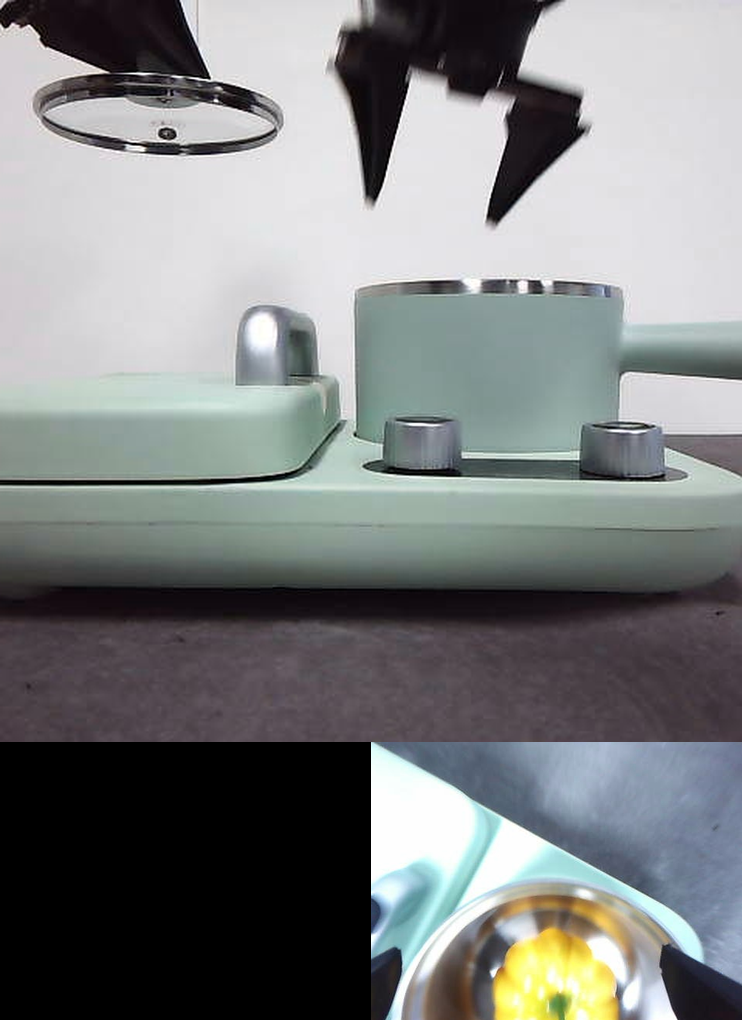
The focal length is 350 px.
The pumpkin at column 555, row 994 is located 0.09 m from the end effector's fingertips.
